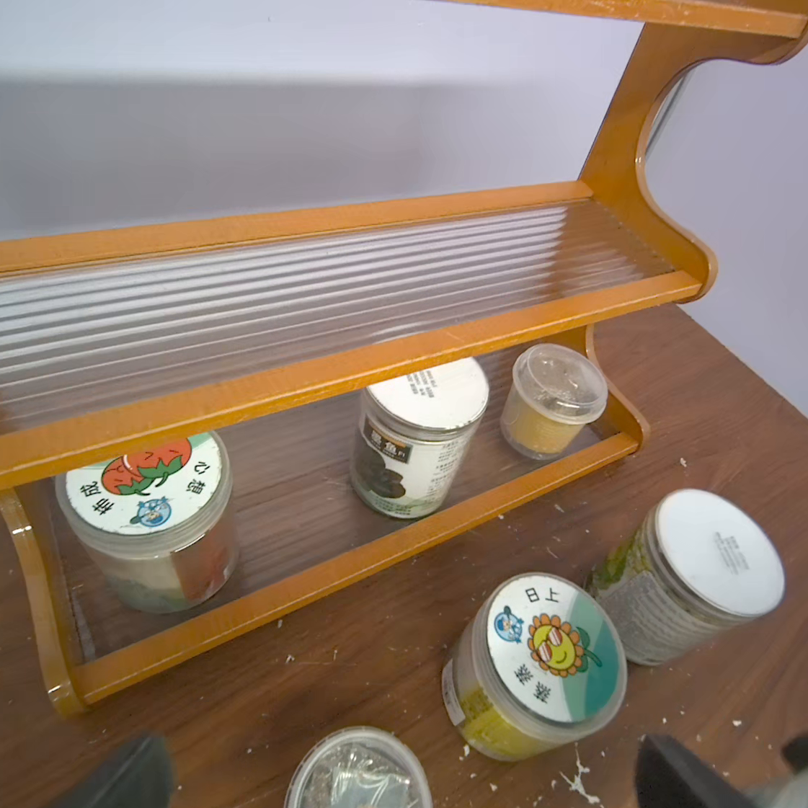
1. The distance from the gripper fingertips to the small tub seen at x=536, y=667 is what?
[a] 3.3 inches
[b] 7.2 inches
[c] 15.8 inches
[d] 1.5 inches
b
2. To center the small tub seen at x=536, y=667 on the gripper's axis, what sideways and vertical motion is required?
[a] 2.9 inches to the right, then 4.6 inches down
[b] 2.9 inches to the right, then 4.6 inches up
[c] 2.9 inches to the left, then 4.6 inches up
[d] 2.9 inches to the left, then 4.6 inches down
a
